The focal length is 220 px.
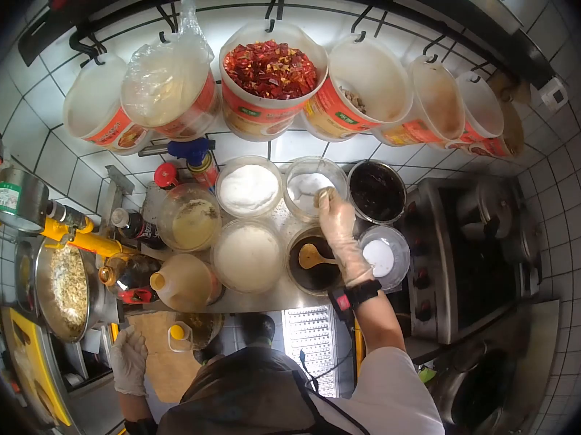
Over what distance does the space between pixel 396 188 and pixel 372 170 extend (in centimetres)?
9.5

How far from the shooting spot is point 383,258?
63.4 cm

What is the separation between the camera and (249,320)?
122.9 cm

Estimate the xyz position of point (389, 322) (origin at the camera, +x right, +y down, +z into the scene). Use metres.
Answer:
(0.176, 0.190, 0.342)

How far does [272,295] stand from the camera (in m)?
1.012

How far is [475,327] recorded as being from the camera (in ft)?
1.880

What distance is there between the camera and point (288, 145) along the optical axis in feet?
2.137

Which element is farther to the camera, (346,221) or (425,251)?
(425,251)

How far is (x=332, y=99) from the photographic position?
9.13 inches

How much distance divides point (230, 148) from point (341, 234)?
0.418m

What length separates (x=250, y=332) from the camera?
1205 millimetres

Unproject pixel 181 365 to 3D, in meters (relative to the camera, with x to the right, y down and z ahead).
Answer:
(-0.683, 0.918, 1.034)

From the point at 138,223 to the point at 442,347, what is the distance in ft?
3.518

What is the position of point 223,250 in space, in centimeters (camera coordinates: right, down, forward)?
(-16.8, 8.3, 54.0)

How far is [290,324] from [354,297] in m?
1.016

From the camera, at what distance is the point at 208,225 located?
59.6 cm

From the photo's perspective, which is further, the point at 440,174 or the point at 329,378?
the point at 329,378

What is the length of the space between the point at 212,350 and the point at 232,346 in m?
0.158

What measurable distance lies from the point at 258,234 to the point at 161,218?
0.267m

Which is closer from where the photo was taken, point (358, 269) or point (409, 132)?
point (409, 132)

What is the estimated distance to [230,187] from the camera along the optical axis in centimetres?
58.9

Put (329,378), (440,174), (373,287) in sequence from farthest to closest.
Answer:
(329,378) → (440,174) → (373,287)

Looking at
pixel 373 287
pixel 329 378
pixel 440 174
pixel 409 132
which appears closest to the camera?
pixel 409 132
